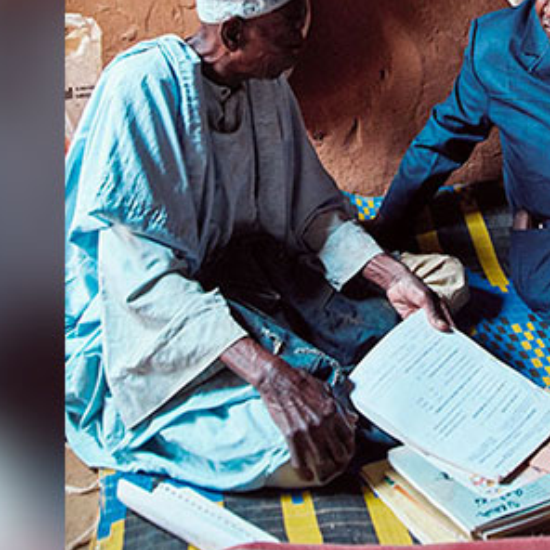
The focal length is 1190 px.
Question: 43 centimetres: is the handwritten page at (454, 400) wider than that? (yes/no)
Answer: No

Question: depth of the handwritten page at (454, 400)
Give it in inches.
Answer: 81.4 inches

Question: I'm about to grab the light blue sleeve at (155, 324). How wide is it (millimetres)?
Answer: 203 millimetres

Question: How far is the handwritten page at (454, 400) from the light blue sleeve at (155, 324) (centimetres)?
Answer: 53.0 centimetres

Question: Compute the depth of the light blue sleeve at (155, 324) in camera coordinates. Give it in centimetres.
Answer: 192.7 centimetres

